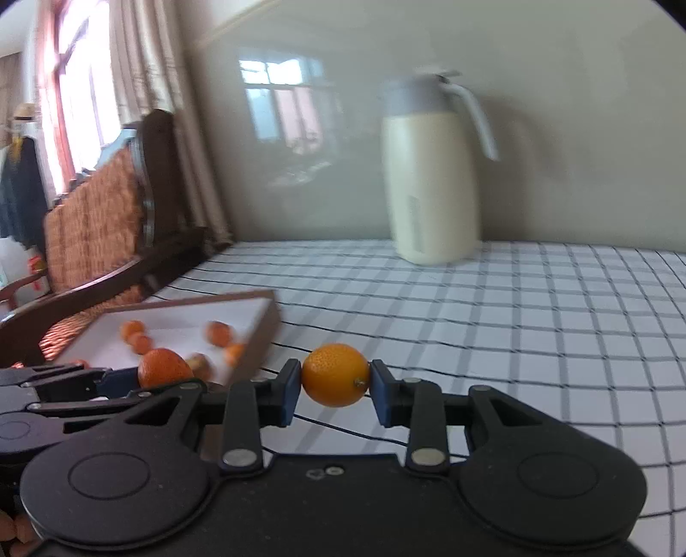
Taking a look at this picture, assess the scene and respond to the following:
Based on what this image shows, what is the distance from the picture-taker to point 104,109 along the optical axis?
1.030 meters

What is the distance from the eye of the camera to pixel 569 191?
1.341 feet

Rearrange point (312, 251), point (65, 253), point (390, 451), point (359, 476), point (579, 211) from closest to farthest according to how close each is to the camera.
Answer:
point (359, 476) < point (390, 451) < point (579, 211) < point (312, 251) < point (65, 253)

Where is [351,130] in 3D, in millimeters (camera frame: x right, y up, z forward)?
(30, 302, 552)

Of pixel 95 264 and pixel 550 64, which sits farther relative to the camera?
pixel 95 264

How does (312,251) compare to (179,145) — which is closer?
(312,251)

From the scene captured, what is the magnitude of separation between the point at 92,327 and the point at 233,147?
1.714 ft

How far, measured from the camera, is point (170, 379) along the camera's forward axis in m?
0.170

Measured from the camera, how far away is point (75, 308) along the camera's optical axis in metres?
0.466

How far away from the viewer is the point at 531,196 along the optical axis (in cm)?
45.0

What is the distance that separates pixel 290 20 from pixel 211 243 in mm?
591

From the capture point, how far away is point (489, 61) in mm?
374

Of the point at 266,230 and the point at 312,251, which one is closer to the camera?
the point at 312,251

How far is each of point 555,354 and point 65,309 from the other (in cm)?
74.4

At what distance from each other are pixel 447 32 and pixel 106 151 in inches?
39.93

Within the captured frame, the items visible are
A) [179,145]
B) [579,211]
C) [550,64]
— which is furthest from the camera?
[179,145]

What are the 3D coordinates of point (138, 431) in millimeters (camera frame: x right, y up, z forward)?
(-46, -33, 59)

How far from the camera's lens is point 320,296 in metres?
0.442

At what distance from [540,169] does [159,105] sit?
89.2 centimetres

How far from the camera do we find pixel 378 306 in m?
0.390

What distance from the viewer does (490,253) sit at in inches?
17.88

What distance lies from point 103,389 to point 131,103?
91.1cm

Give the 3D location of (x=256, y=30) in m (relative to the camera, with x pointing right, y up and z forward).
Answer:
(-0.176, 0.576, 0.519)
